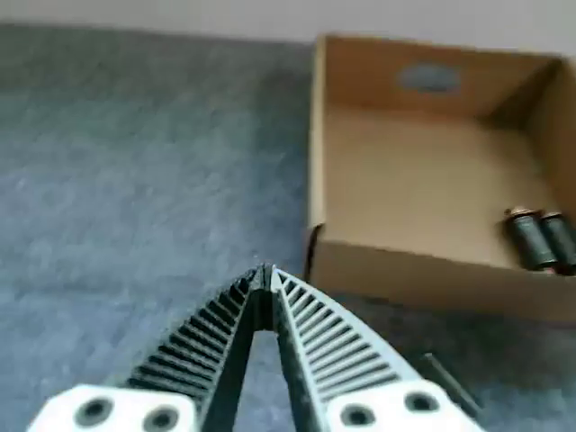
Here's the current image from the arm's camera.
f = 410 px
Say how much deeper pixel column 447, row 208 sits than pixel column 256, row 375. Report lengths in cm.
9.5 centimetres

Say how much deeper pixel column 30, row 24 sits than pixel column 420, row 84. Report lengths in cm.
7.1 centimetres

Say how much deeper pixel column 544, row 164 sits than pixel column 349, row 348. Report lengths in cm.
27.2 centimetres

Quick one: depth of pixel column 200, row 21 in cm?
45.8 centimetres

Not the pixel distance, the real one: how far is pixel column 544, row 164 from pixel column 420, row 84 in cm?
13.0 centimetres

